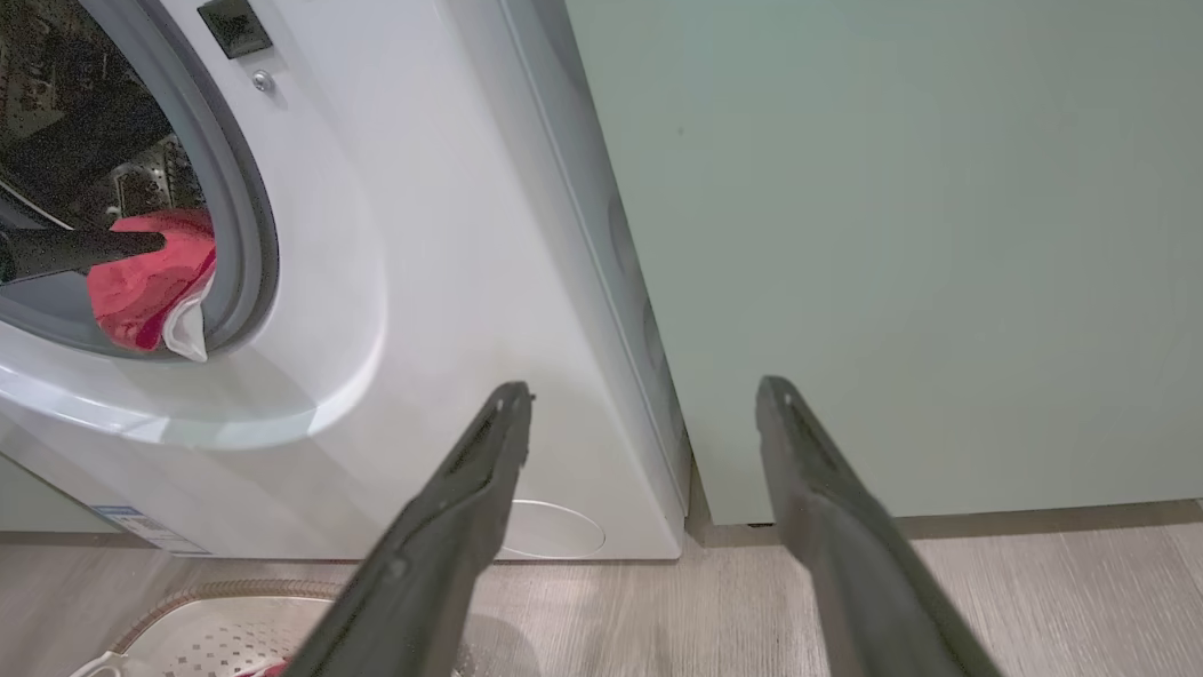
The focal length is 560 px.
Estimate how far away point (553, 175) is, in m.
0.245
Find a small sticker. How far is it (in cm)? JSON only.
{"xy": [123, 515], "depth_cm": 54.6}
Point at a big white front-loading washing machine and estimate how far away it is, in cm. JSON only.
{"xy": [383, 146], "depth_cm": 22.8}
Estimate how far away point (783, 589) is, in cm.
46.1
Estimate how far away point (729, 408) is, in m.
0.333
